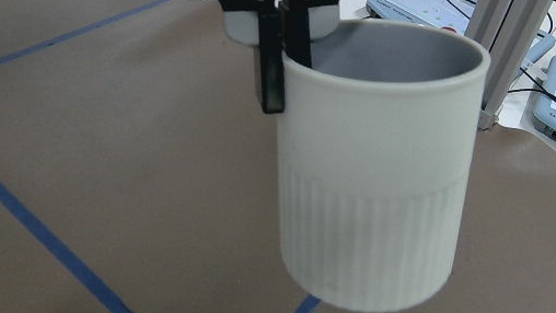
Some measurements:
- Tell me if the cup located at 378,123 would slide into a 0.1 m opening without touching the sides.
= yes
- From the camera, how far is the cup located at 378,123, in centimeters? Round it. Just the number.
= 16
